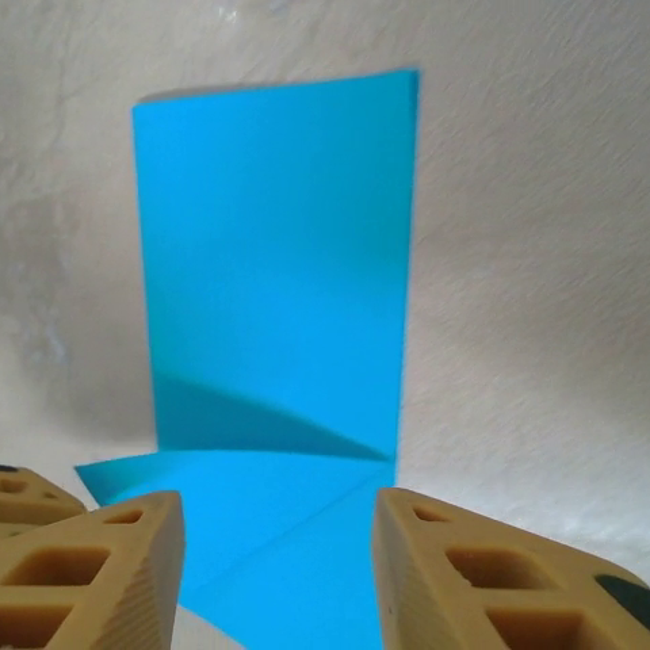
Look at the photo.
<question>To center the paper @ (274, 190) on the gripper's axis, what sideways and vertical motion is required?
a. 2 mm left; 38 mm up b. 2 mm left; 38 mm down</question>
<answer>a. 2 mm left; 38 mm up</answer>
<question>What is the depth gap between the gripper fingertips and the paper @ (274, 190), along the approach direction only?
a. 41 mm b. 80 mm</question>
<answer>b. 80 mm</answer>
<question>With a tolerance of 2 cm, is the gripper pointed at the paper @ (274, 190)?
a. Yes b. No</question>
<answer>b. No</answer>
